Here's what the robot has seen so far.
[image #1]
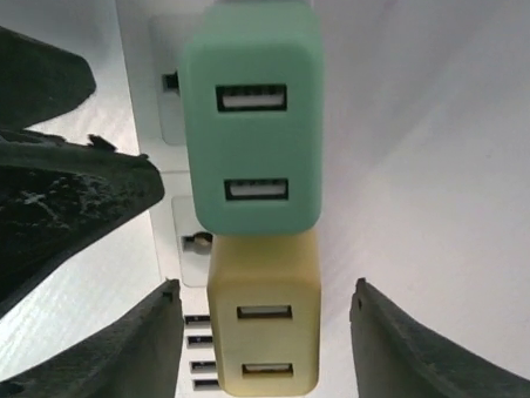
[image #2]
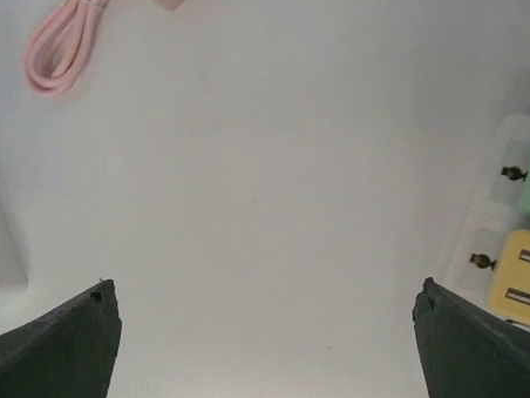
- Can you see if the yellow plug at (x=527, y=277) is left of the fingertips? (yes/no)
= No
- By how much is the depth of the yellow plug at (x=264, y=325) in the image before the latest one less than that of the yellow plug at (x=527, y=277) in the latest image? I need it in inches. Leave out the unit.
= 4.2
